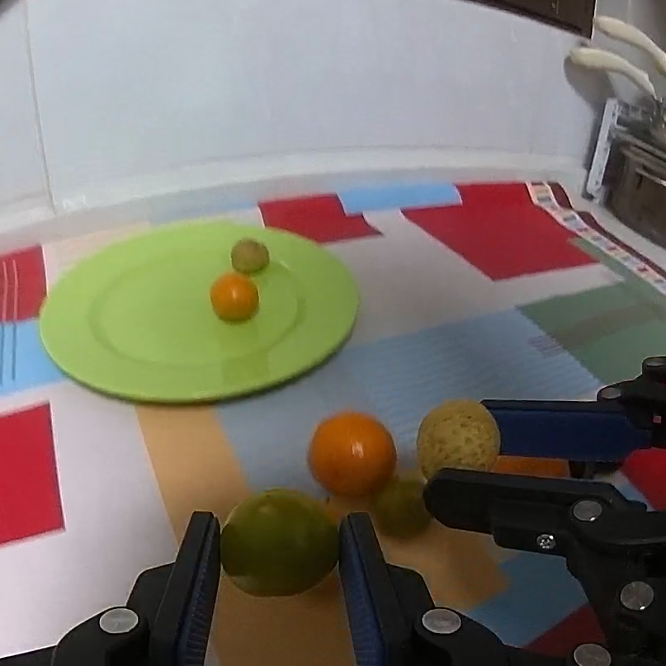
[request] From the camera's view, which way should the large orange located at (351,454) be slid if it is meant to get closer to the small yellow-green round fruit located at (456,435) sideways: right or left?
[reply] right
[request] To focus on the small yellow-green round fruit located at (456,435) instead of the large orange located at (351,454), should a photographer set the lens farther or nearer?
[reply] nearer
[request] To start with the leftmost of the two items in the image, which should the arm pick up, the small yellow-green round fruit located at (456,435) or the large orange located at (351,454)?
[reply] the large orange
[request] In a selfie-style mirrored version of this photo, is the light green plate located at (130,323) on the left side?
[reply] no
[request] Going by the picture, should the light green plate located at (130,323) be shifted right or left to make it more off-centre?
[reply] left
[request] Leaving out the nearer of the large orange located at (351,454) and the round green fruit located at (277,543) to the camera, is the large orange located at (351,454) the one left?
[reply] yes
